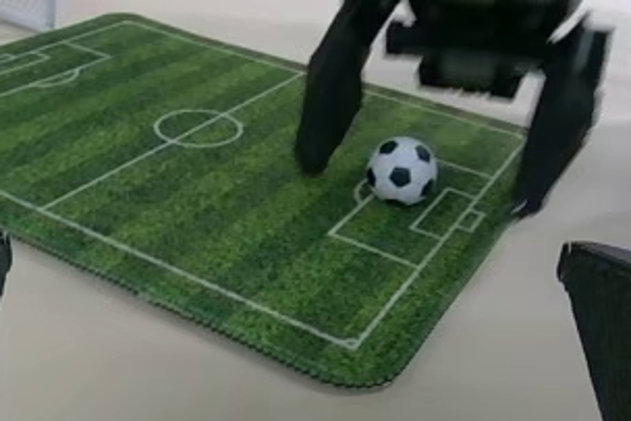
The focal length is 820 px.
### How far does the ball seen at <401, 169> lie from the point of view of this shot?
about 10.4 in

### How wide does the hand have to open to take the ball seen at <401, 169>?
about 0.9 in

